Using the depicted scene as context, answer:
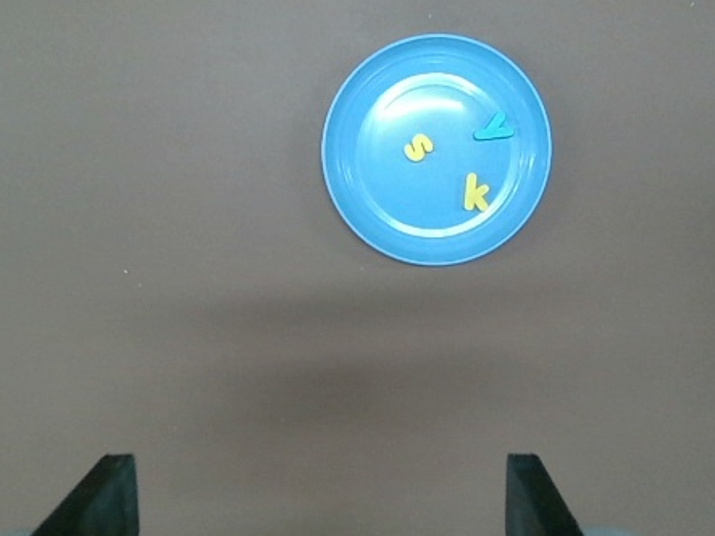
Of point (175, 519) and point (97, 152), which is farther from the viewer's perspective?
point (175, 519)

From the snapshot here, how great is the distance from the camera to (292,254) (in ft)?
1.876

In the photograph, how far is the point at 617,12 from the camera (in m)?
0.532

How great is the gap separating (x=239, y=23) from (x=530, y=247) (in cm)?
32.8

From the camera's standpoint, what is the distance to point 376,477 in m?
0.608

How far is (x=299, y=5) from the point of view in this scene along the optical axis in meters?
0.533

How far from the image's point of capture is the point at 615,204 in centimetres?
56.1

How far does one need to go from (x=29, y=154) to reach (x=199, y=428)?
29.6 cm

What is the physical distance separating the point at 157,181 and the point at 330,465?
311 mm

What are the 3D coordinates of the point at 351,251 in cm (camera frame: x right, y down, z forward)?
(-0.6, -1.6, 57.1)

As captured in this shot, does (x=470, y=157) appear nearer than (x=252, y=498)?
Yes

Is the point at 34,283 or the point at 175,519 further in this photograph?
the point at 175,519

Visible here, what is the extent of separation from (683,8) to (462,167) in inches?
9.40

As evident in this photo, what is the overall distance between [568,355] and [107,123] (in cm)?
47.2

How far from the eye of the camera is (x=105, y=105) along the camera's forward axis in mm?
550

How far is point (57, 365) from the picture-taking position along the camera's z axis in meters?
0.592

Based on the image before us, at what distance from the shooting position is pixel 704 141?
551mm

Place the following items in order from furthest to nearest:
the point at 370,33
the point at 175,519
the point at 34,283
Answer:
the point at 175,519, the point at 34,283, the point at 370,33

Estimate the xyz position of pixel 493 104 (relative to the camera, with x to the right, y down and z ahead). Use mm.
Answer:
(118, -143, 537)

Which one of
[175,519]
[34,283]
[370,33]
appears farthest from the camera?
[175,519]

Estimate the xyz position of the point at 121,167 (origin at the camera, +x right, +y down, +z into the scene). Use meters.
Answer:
(-0.212, -0.091, 0.559)

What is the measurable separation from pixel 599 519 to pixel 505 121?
39.2 centimetres

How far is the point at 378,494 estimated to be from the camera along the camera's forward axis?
2.006ft
